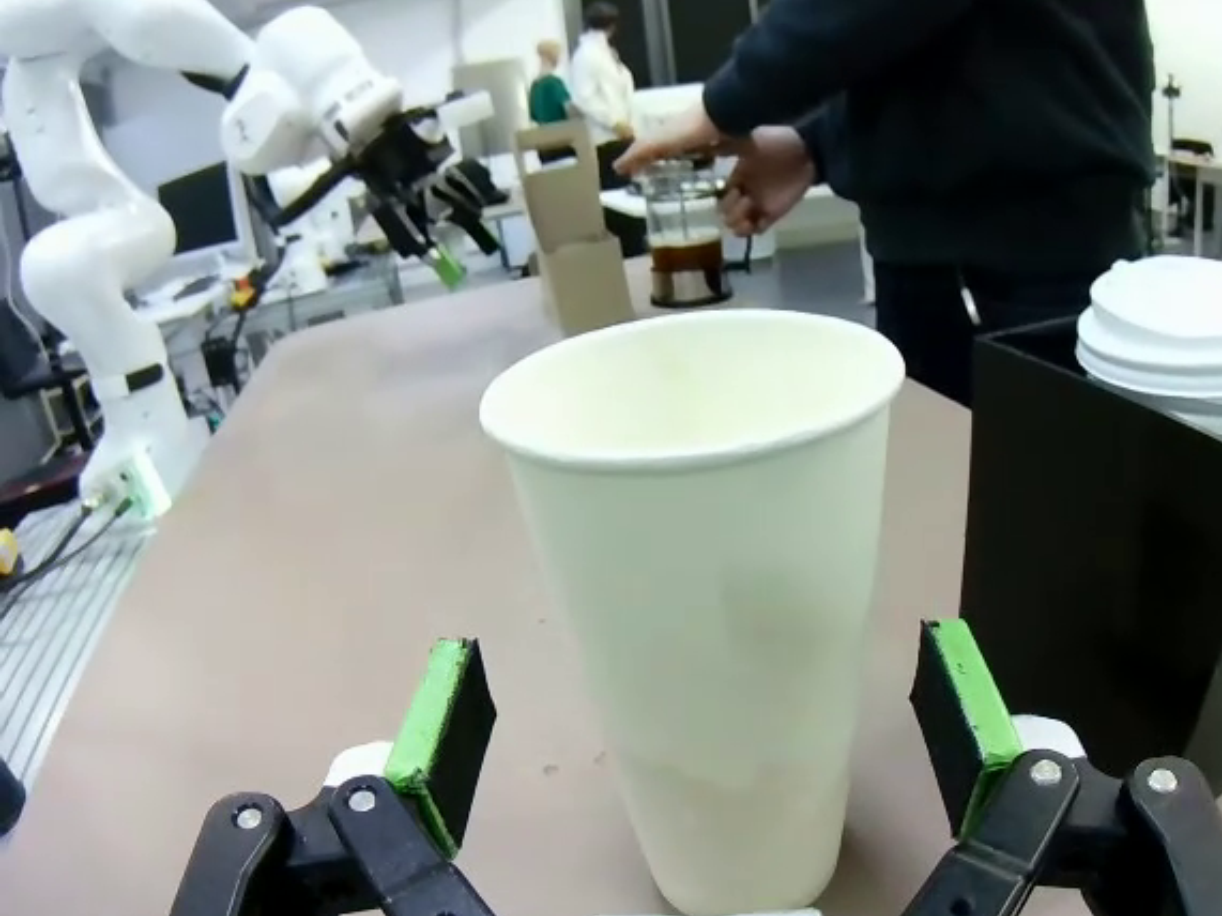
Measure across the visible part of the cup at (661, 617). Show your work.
Physical span ≈ 13.7 cm
Opposite edges: (633, 825), (703, 314)
Span in pixels = √((703 - 633)² + (825 - 314)²) = 516 px
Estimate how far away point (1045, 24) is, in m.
0.484
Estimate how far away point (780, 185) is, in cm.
74.5
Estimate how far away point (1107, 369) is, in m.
0.205
